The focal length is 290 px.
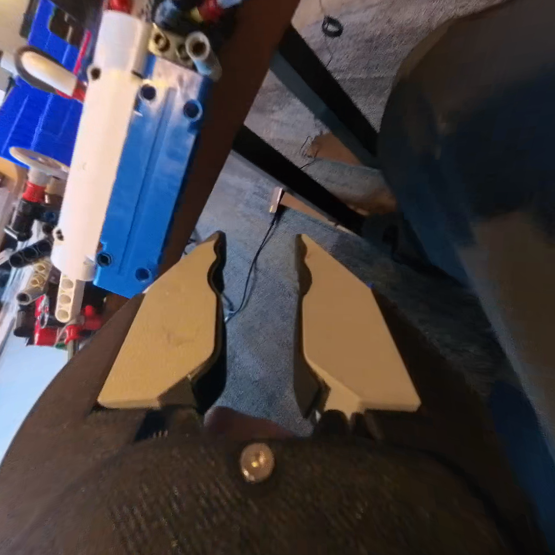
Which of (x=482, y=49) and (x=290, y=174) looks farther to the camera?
(x=290, y=174)

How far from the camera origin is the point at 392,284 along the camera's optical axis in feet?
2.458

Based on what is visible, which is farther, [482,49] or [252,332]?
[252,332]

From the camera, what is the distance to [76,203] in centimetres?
10.7

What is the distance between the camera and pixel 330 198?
742mm

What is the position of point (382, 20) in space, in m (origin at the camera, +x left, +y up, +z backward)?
(-0.347, 0.867, -0.932)

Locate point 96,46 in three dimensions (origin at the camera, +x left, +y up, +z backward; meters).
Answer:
(0.070, 0.089, -0.100)

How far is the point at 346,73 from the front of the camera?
0.990 metres

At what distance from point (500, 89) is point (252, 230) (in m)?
1.049

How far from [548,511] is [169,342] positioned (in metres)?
0.243

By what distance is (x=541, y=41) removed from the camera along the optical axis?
137mm

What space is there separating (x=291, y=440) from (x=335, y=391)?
0.017 meters

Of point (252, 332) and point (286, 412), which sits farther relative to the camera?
point (252, 332)

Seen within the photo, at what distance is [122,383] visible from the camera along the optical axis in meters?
0.066

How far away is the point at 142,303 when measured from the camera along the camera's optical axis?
88 mm

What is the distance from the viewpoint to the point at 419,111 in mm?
182

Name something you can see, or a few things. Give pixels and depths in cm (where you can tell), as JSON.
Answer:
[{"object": "carpet", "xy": [289, 309]}, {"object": "blue panel", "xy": [149, 187], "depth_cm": 10.6}]
